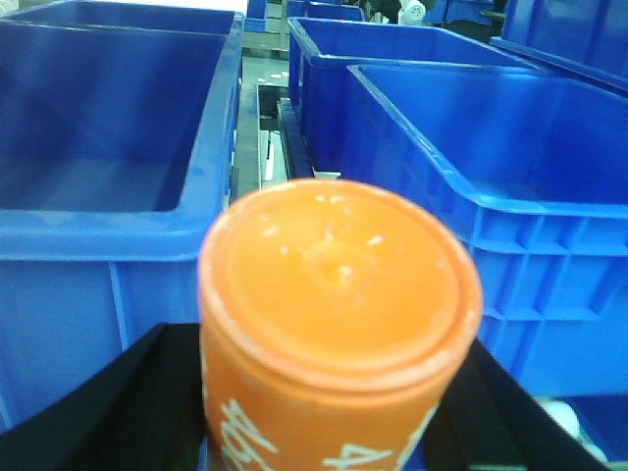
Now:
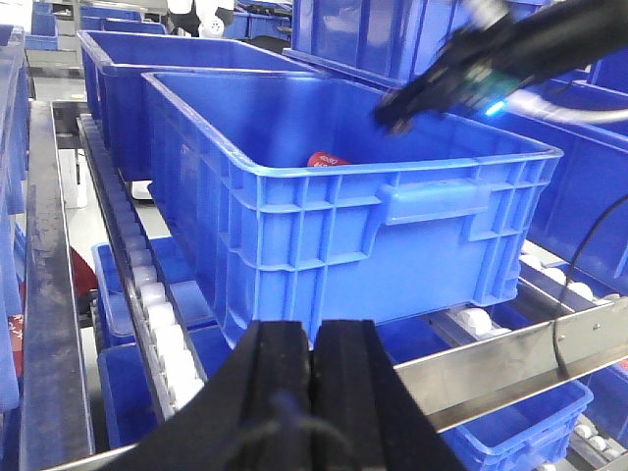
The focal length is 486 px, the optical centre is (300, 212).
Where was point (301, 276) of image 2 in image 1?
[510, 326]
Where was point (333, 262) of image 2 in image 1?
[553, 317]
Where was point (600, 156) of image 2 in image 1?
out of view
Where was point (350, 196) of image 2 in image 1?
[592, 243]
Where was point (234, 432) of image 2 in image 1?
on the gripper
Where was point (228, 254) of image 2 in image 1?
hidden
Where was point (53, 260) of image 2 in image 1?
hidden
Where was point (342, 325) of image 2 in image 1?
on the gripper
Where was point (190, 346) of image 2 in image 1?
hidden
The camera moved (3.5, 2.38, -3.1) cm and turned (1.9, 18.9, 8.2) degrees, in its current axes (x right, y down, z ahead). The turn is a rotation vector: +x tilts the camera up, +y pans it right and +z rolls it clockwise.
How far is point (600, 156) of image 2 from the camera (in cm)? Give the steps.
Same point in image 1: out of view, so can't triangulate
Depth ≈ 59.3 cm
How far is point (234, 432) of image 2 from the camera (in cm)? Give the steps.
Same point in image 1: it moves with the camera, so can't triangulate
Depth ≈ 7.4 cm
